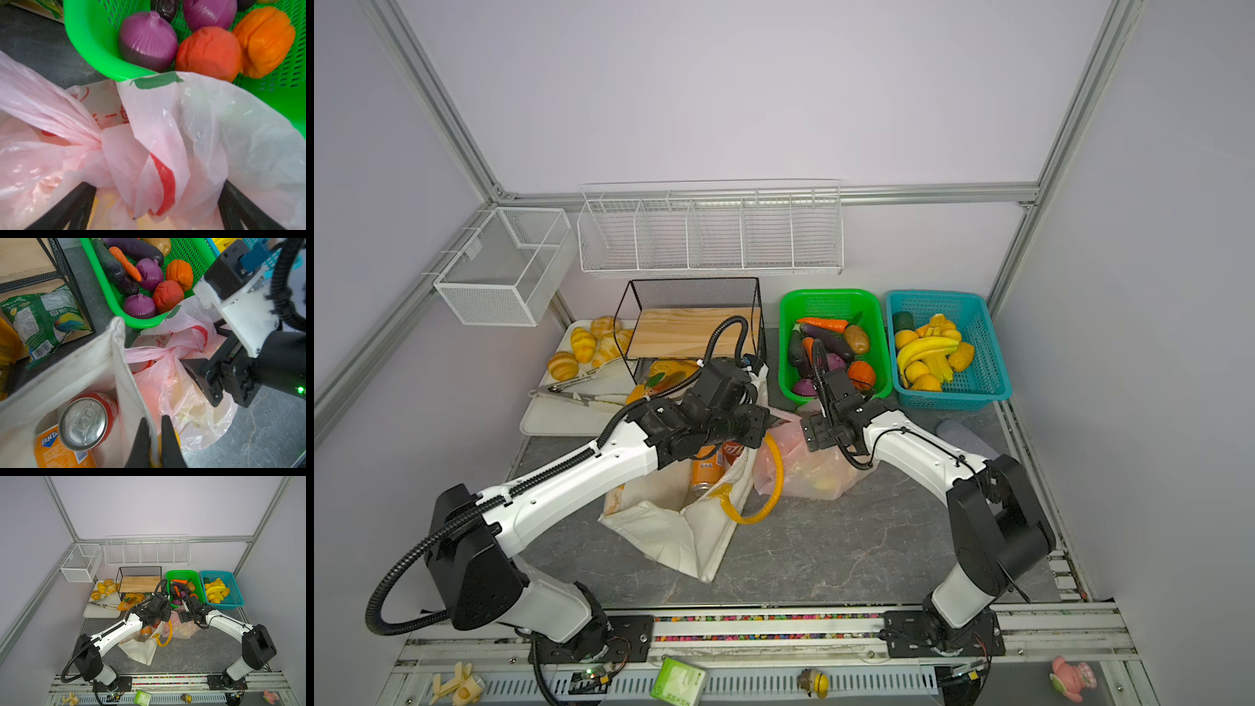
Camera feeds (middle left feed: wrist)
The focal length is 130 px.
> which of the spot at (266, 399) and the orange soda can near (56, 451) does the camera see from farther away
The farther one is the spot at (266, 399).
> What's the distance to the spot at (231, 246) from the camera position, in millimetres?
Estimated at 104 millimetres.
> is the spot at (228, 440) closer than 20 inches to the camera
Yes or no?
yes
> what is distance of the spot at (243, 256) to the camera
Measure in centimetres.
10.1 centimetres from the camera.
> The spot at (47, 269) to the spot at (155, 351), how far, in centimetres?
The distance is about 16.1 centimetres.
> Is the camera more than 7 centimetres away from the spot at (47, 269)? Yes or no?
yes
